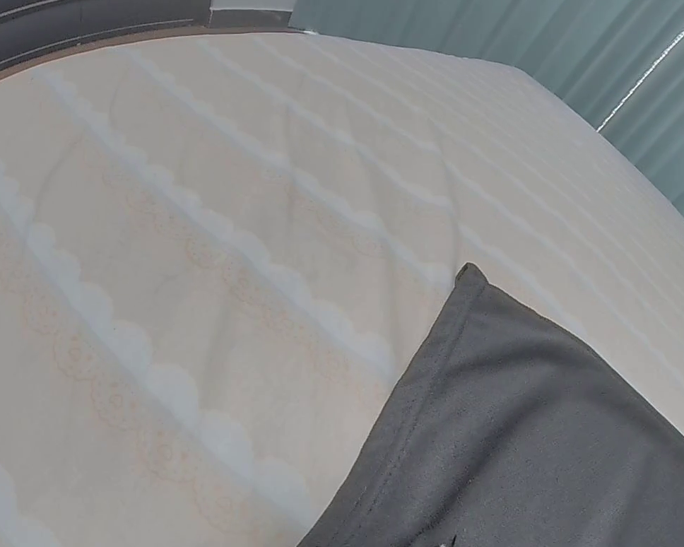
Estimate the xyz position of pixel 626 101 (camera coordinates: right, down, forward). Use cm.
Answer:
(96.4, -71.2, 107.5)

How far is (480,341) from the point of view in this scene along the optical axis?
0.197 meters

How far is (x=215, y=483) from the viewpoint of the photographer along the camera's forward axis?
0.122 metres

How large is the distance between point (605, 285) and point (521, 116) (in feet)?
1.461

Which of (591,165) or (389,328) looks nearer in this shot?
(389,328)

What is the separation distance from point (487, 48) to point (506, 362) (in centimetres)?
163.1

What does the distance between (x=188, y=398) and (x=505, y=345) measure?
0.555 ft

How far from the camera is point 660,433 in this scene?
0.195 m

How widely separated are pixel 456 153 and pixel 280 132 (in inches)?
7.30

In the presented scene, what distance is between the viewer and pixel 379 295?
0.680 feet

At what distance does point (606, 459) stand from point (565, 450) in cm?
3.8

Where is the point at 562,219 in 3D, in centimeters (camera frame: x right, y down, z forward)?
(24.3, -7.3, 37.5)

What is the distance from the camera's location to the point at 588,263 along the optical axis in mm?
329

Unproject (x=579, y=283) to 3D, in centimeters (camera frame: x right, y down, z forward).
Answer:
(21.4, -0.1, 29.4)

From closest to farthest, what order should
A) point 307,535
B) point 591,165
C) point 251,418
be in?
1. point 307,535
2. point 251,418
3. point 591,165

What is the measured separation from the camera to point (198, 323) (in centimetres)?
16.6

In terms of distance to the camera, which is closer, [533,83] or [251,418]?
[251,418]

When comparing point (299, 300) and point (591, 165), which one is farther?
point (591, 165)

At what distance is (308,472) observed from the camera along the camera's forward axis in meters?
0.133

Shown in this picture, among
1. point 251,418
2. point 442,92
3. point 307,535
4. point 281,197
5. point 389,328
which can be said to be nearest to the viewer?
point 307,535

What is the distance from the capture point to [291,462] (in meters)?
0.134

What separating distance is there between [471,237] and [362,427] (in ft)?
0.606

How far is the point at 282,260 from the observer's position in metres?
0.206
